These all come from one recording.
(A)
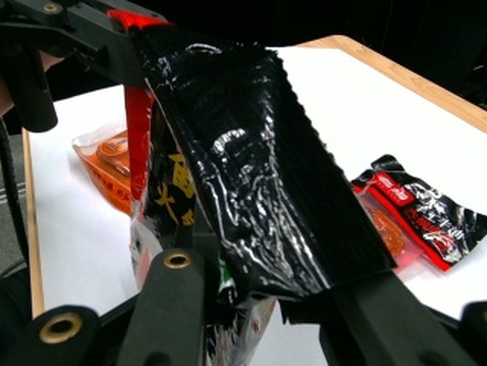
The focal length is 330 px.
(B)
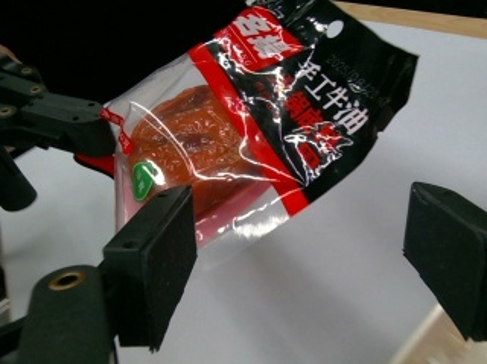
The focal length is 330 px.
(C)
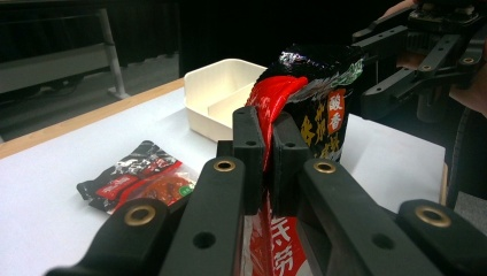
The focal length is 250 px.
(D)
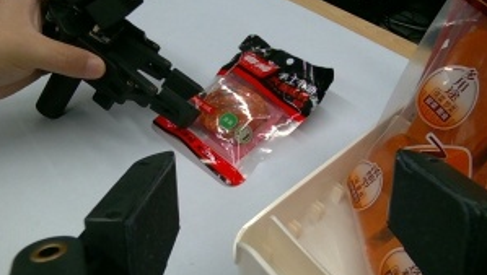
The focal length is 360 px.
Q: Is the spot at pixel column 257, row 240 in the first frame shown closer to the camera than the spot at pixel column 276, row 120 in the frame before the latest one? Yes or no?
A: Yes.
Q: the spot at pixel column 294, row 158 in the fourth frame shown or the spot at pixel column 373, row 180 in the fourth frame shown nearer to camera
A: The spot at pixel column 373, row 180 in the fourth frame shown.
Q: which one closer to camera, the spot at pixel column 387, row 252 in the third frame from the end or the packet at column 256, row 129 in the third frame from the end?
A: The packet at column 256, row 129 in the third frame from the end.
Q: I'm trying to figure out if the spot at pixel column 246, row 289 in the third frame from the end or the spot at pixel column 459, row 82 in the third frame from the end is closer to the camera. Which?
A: The spot at pixel column 246, row 289 in the third frame from the end.
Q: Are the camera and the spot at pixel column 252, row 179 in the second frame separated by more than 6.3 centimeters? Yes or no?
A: Yes.
